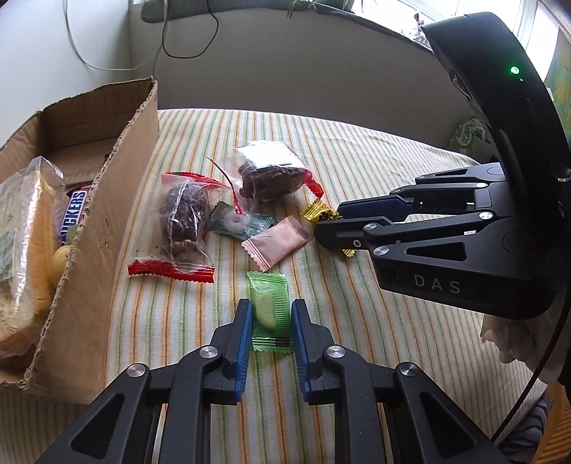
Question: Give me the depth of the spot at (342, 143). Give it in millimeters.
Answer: 262 millimeters

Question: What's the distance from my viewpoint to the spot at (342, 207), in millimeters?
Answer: 173 millimeters

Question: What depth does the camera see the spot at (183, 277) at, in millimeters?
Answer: 123 millimeters

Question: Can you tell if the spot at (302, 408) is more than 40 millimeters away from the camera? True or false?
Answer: True

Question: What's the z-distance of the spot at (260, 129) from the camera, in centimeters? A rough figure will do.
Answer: 25 centimeters

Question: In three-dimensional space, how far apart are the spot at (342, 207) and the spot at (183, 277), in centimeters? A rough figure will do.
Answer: 12 centimeters

